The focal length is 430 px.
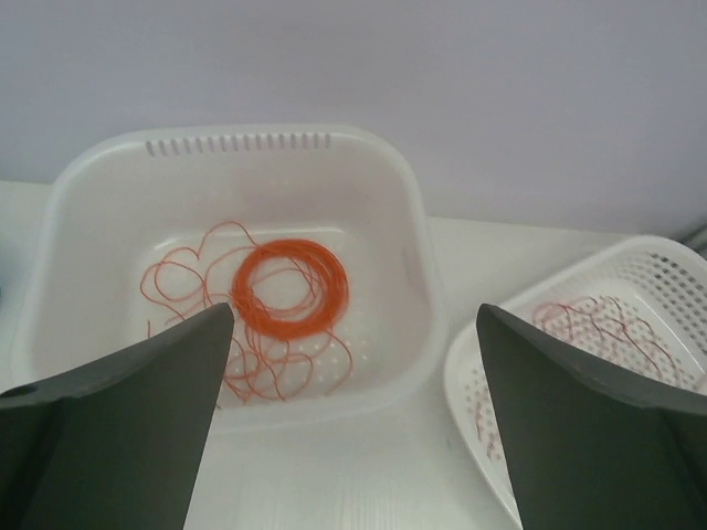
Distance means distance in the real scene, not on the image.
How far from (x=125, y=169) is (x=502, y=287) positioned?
1.492ft

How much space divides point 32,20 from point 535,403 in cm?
47.1

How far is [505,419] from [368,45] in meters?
0.34

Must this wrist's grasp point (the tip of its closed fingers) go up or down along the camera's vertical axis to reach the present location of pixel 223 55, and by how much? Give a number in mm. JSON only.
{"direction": "up", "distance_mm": 209}

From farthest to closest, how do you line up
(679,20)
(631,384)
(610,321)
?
(610,321)
(679,20)
(631,384)

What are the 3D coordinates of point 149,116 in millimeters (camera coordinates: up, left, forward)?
(162, 215, 449)

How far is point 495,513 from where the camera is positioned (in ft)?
1.42

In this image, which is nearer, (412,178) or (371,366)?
(412,178)

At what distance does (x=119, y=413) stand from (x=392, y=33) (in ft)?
1.19

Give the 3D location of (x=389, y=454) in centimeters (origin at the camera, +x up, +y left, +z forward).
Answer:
(-19.2, -3.6, 44.9)

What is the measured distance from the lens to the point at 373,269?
532 millimetres

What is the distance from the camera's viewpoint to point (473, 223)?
596 millimetres

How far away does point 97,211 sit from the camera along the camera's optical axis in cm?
42.9

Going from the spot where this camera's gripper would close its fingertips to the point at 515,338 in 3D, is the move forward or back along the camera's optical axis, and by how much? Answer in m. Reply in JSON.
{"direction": "back", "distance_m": 0.033}

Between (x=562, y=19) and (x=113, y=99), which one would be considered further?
(x=113, y=99)

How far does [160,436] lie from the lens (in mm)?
98

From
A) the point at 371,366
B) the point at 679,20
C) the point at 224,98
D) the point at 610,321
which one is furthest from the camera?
the point at 610,321

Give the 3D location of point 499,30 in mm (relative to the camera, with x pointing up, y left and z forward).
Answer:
(197, -119, 350)

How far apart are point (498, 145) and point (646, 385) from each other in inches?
16.89

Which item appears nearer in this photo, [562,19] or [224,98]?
[562,19]

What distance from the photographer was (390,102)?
0.42 m

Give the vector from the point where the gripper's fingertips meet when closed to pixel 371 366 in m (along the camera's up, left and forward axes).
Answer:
(-0.090, -0.020, 0.339)

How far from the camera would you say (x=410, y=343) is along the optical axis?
0.39m

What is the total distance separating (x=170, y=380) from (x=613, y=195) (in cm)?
57.9

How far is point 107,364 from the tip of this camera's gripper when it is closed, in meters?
0.08

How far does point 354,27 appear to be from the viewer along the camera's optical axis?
13.87 inches

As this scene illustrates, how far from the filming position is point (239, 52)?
1.238 ft
